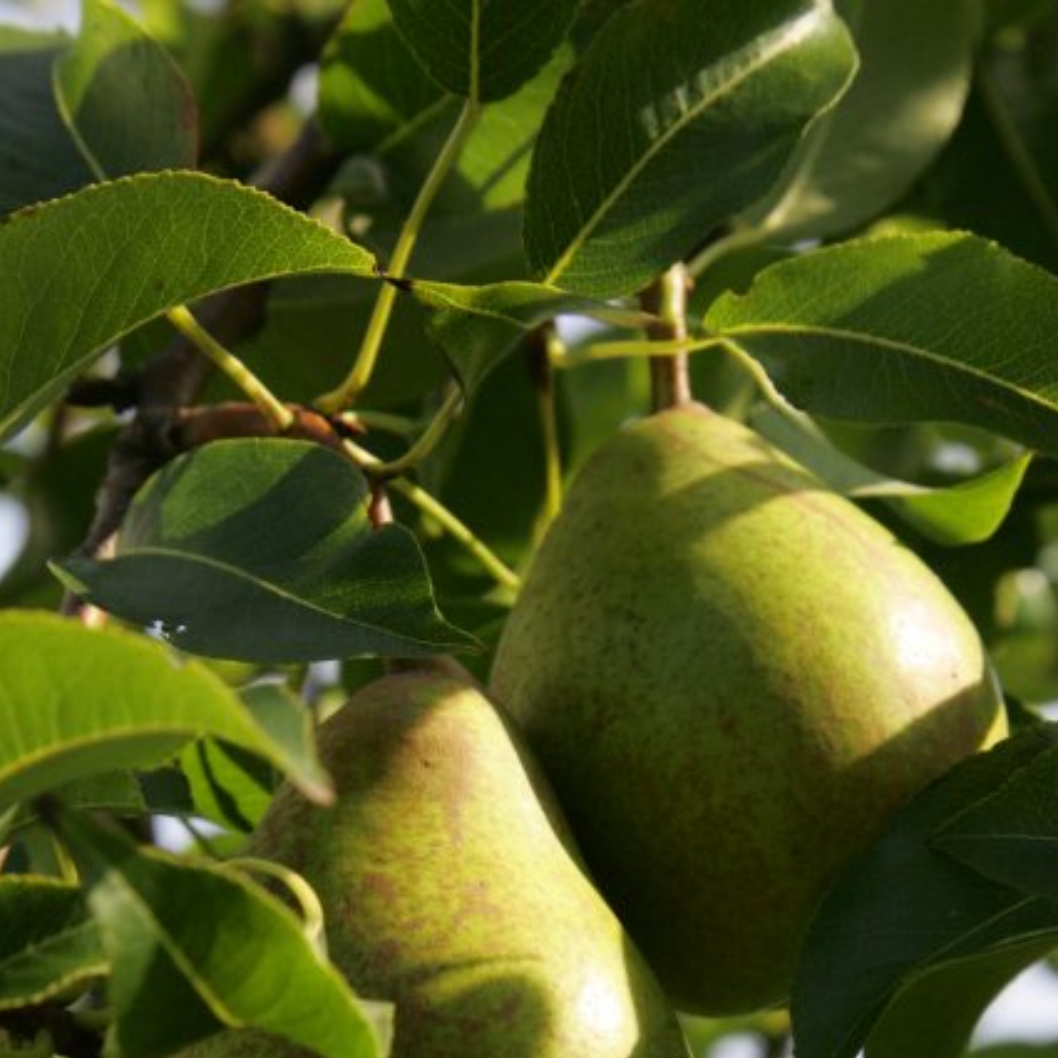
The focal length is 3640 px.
Question: Along the viewing direction, how far away is the pear stem located at (x=676, y=331)?
Answer: 0.556 meters.

Question: Along the viewing direction, how far away is the leaf with hole located at (x=269, y=562)?
Answer: 0.463 meters.

Question: Along the viewing direction, how far away is the leaf stem located at (x=401, y=266)?
Answer: 0.523 meters.

Question: Along the viewing direction, how far away is the spot at (x=860, y=177)?
Answer: 0.646 meters.

Question: Along the viewing direction, how far away is the spot at (x=587, y=170)?
Answer: 0.493 meters.

Question: Along the viewing direction, how far away is the spot at (x=944, y=639)?
Answer: 0.508 meters.

